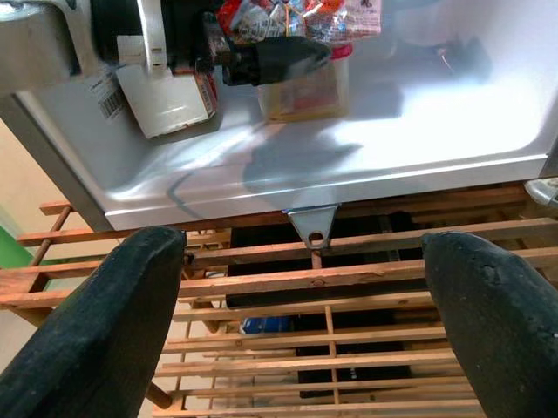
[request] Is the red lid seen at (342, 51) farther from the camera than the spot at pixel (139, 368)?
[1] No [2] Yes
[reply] [2] Yes
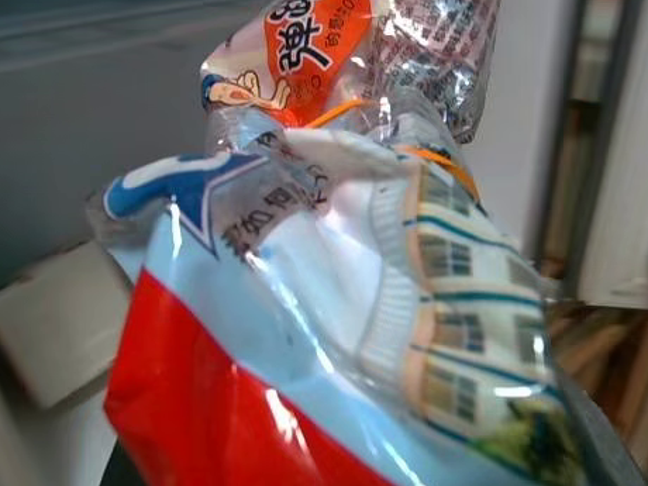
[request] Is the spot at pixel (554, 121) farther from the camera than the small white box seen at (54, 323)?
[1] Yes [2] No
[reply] [1] Yes
